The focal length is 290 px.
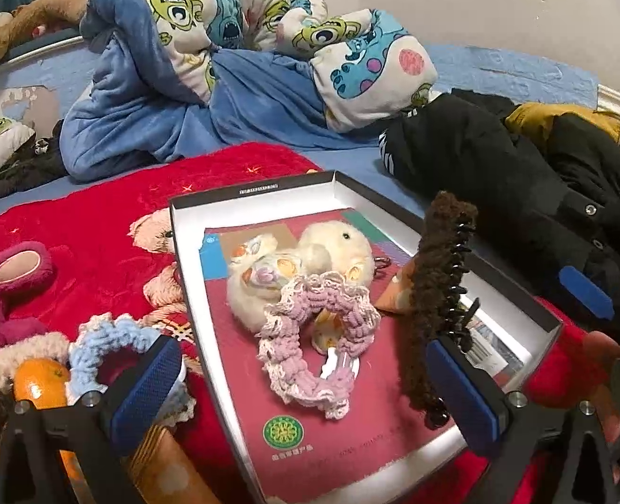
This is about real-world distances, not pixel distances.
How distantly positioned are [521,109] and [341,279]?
1.451ft

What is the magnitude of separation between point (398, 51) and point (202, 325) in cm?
79.6

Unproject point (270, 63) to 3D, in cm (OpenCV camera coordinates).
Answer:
(-10.6, -51.9, 67.2)

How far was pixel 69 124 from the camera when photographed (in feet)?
1.565

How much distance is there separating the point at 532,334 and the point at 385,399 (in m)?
0.126

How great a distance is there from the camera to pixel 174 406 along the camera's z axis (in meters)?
0.112

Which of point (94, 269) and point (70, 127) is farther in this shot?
point (70, 127)

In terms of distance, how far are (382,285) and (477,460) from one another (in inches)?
5.95

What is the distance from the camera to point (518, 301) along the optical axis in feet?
0.574

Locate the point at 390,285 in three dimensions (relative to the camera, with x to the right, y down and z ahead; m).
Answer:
(0.057, 0.024, 0.199)

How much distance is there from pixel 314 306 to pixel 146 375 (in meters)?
0.083

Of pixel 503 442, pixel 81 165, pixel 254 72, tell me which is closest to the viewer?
pixel 503 442

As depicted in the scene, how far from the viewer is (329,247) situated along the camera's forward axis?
182mm

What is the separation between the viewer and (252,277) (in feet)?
0.482

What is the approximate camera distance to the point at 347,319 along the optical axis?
14.2cm

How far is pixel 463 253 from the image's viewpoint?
0.499 feet

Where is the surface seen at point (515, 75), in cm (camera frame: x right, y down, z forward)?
(60.2, -51.2, 56.3)

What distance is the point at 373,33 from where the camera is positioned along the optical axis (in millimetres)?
639

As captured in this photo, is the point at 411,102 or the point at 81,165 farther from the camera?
the point at 411,102

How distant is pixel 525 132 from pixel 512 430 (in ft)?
1.443

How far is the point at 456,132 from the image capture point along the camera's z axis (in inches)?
12.37

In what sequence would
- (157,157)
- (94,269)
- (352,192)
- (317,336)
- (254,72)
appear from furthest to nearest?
(254,72) → (157,157) → (352,192) → (94,269) → (317,336)

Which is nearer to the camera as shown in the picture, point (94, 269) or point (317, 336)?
point (317, 336)
